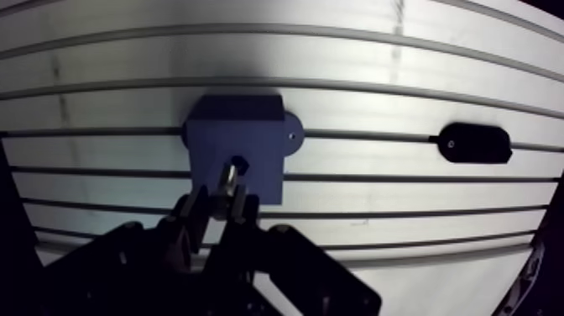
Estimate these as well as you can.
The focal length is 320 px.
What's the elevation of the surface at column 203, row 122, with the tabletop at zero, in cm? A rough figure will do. 7 centimetres
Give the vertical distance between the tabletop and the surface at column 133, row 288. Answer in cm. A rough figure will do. 23 centimetres
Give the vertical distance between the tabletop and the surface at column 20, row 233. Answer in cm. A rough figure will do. 2 centimetres
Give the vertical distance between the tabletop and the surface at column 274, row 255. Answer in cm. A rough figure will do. 20 centimetres
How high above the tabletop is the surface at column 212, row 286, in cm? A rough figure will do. 23 centimetres
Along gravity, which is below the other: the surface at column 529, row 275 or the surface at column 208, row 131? the surface at column 529, row 275
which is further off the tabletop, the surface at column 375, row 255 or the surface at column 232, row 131 the surface at column 232, row 131
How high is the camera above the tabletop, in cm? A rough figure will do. 29 centimetres
